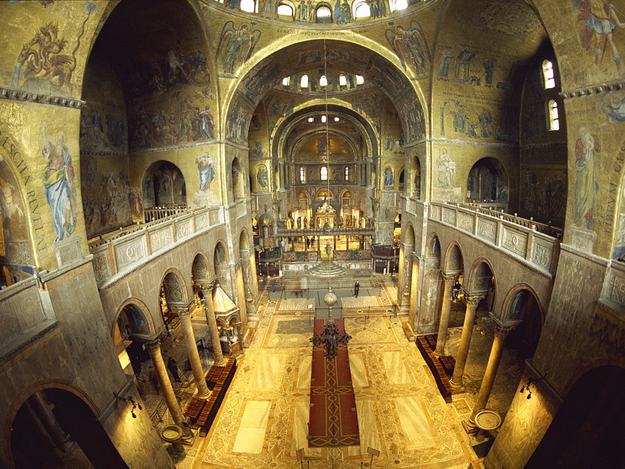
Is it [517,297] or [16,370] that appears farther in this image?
[517,297]

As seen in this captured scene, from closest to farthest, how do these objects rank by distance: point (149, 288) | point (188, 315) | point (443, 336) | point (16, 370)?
point (16, 370) → point (149, 288) → point (188, 315) → point (443, 336)

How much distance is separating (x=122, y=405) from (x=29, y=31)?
7.71m

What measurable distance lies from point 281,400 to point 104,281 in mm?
7915

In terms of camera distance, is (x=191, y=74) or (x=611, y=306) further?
(x=191, y=74)

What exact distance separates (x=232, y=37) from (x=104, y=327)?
11923mm

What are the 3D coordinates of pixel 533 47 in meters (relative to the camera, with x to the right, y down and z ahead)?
(8.85, -7.51, 13.53)

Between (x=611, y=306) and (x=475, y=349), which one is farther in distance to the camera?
(x=475, y=349)

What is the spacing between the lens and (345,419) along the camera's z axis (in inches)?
350

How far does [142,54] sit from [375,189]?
21500 millimetres

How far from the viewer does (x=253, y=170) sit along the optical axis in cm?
2934

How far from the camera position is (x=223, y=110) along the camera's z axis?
14804 mm

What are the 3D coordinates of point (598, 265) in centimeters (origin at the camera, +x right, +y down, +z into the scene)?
(567, 61, 666)

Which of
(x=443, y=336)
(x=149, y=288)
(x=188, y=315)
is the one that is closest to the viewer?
(x=149, y=288)

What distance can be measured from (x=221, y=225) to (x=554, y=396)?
13.0 metres

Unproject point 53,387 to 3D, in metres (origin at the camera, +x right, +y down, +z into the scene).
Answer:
(-4.65, 2.75, 6.22)

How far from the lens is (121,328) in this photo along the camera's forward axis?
1396 cm

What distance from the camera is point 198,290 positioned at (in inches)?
585

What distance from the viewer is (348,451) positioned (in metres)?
10.3

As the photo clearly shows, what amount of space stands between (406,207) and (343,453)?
1270 cm

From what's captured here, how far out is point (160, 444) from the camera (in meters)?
9.26

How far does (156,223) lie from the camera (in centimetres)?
1085

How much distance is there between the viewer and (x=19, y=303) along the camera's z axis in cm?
590
